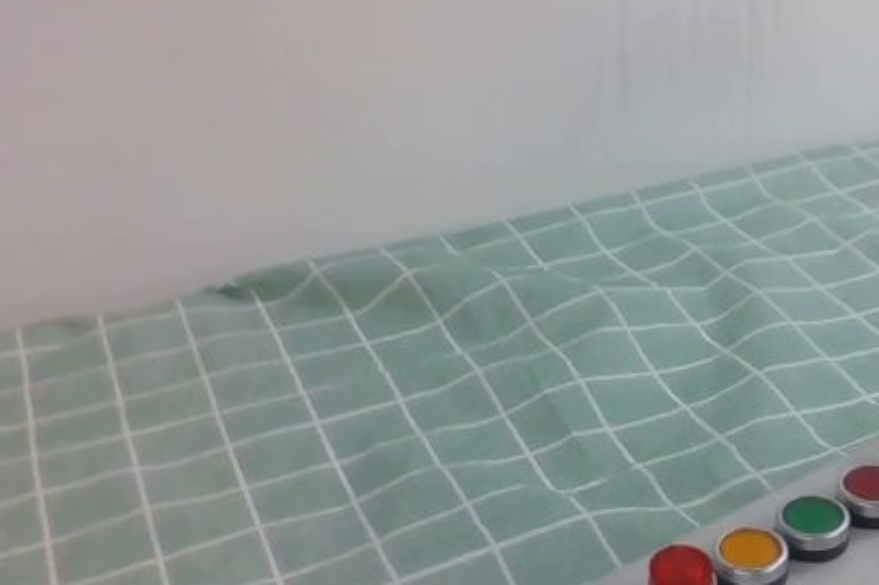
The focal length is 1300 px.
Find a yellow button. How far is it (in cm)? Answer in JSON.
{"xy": [748, 549], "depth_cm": 49.8}
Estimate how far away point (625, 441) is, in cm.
69.1
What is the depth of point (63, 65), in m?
0.73
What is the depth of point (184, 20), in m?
0.75
